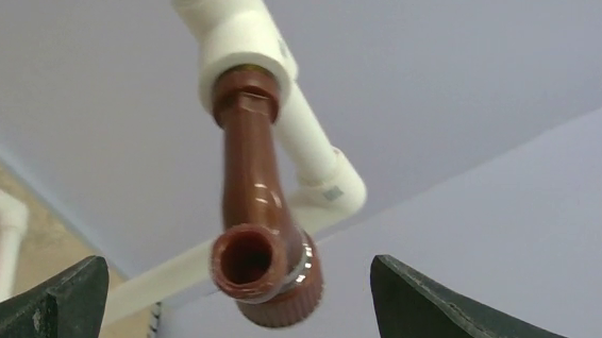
Q1. fingertips to the brown faucet at <264, 260> under 1.4 centimetres? True or false?
A1. False.

